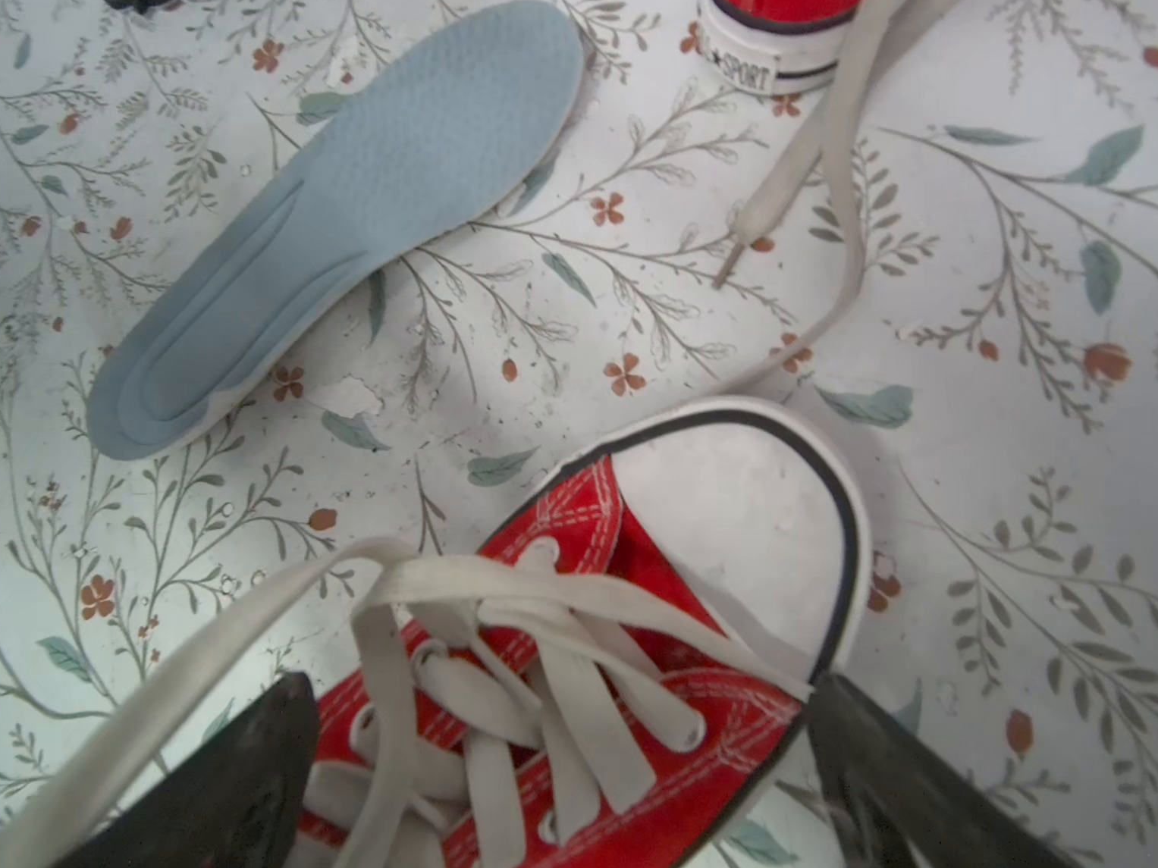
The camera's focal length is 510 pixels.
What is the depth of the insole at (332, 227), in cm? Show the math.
Physical span ≈ 24.4 cm
Edges: (91, 437), (571, 22)
Span in pixels = sqrt((571 - 91)^2 + (437 - 22)^2) = 635 px
Depth = focal length * physical span / span in pixels = 510 * 24.4 / 635 = 19.6 cm
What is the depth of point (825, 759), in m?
0.092
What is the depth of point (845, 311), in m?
0.169
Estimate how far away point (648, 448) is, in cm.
17.0
